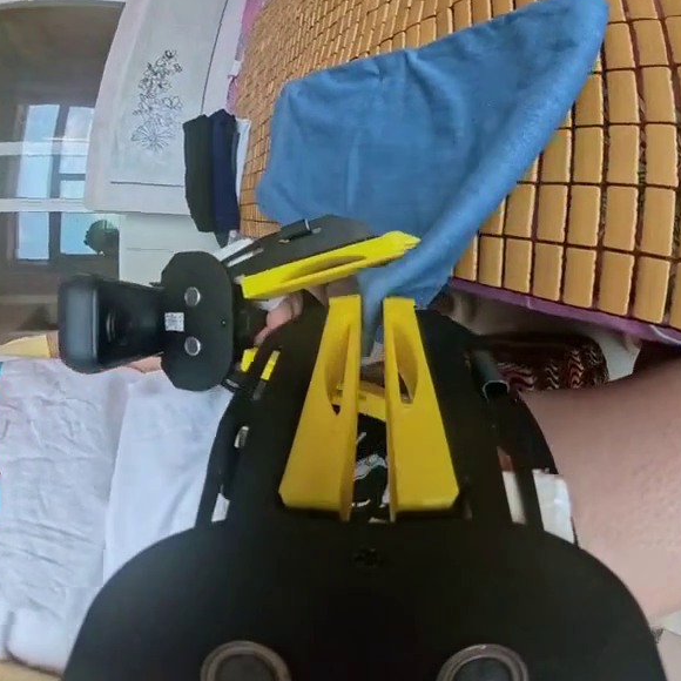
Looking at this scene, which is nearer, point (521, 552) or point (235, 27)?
point (521, 552)

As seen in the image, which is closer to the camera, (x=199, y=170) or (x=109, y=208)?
(x=199, y=170)

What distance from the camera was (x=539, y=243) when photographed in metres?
0.200

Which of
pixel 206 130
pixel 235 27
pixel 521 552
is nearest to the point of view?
pixel 521 552

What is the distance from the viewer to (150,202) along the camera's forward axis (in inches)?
46.42

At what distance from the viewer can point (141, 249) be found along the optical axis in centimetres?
137.5

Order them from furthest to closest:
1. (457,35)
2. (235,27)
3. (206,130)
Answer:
1. (235,27)
2. (206,130)
3. (457,35)

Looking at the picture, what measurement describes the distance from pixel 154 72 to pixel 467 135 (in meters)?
1.488

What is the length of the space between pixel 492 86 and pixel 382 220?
0.164m

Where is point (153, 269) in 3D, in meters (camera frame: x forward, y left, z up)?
(1.443, 0.921, 0.321)

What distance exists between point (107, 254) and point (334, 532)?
194.3 cm

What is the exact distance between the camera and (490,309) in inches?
32.23

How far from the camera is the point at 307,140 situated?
446 millimetres

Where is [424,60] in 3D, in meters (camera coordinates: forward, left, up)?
(0.240, -0.079, 0.272)

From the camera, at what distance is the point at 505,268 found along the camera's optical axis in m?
0.227

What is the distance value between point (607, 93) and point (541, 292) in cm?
15.0

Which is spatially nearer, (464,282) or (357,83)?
(464,282)

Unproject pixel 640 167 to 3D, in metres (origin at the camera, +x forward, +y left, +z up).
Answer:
(0.126, -0.181, 0.099)

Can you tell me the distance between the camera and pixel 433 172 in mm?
255

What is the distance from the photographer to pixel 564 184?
17.4 cm

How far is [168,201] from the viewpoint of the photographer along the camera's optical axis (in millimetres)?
1206

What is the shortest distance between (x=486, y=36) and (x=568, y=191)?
15.5 cm

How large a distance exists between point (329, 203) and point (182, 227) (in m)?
1.281
